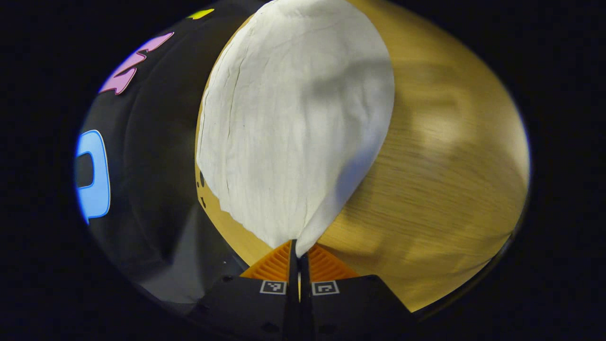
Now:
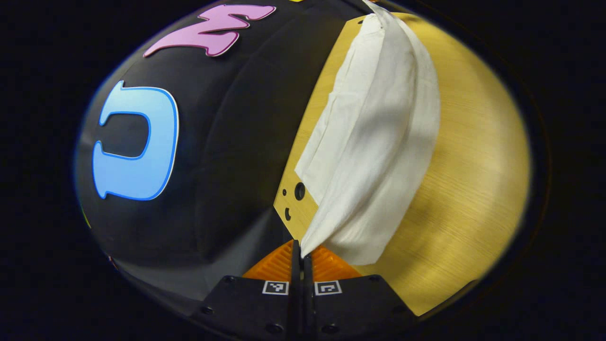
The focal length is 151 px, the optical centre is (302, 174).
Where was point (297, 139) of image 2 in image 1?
[192, 135]
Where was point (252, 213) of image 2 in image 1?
[177, 208]
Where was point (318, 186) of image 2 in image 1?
[203, 169]
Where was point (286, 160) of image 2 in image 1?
[190, 155]
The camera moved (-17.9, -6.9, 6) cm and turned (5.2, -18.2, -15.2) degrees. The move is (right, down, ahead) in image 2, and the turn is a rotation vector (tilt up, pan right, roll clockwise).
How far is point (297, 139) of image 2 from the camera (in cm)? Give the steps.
Same point in image 1: (192, 135)
Lens distortion: too large to triangulate
Estimated depth ≈ 48.8 cm
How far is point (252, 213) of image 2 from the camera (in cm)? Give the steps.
Same point in image 1: (177, 208)
Lens distortion: too large to triangulate
Estimated depth ≈ 47.7 cm
